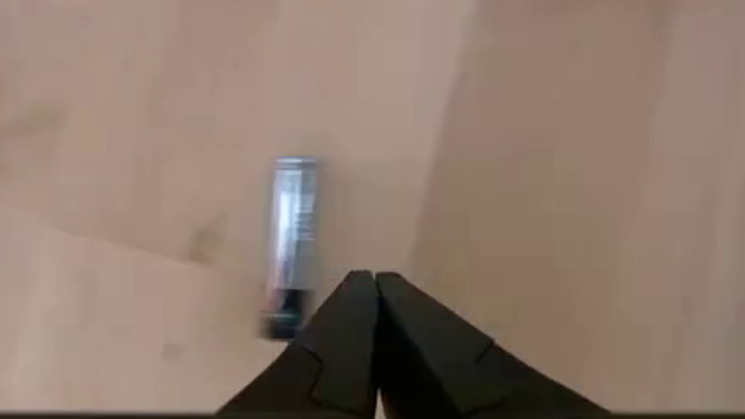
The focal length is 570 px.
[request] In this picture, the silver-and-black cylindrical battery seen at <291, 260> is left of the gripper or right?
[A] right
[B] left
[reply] B
